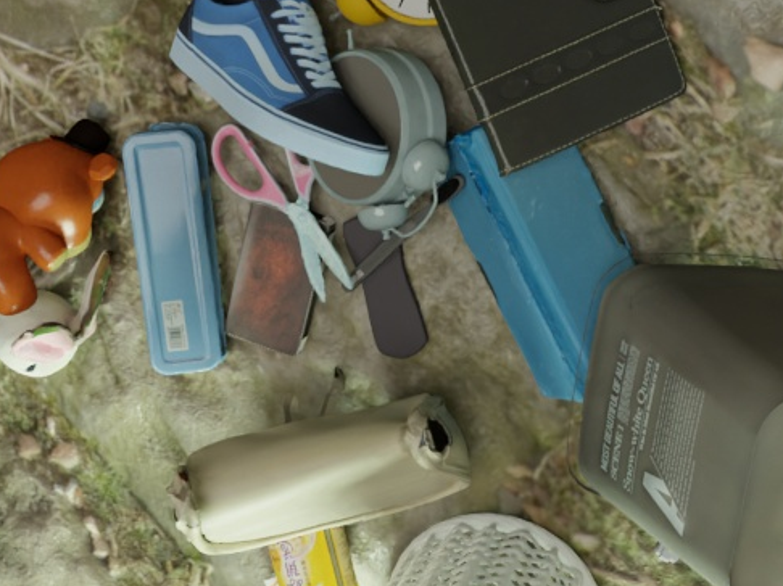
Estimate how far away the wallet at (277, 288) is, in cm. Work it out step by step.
Opposite edges: (283, 214), (253, 344)
Actual span across the line of sight ≈ 11.2 cm
Span in the image = √((283 - 253)² + (344 - 214)²) = 133 px
Focal length ≈ 1480 px
Depth = focal length · actual span / span in the image = 1480 · 11.2 / 133 = 124.6 cm
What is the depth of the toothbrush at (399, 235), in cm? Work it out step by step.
Opposite edges: (351, 275), (463, 181)
Actual span across the line of sight ≈ 11.5 cm
Span in the image = √((463 - 351)² + (275 - 181)²) = 146 px
Depth = focal length · actual span / span in the image = 1480 · 11.5 / 146 = 116.6 cm
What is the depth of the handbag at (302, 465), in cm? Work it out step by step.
Opposite edges: (173, 511), (464, 436)
Actual span across the line of sight ≈ 23.3 cm
Span in the image = √((464 - 173)² + (511 - 436)²) = 301 px
Depth = focal length · actual span / span in the image = 1480 · 23.3 / 301 = 114.6 cm
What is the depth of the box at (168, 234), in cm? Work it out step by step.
Opposite edges: (159, 123), (187, 374)
Actual span across the line of sight ≈ 21.2 cm
Span in the image = √((187 - 159)² + (374 - 123)²) = 253 px
Depth = focal length · actual span / span in the image = 1480 · 21.2 / 253 = 124.0 cm
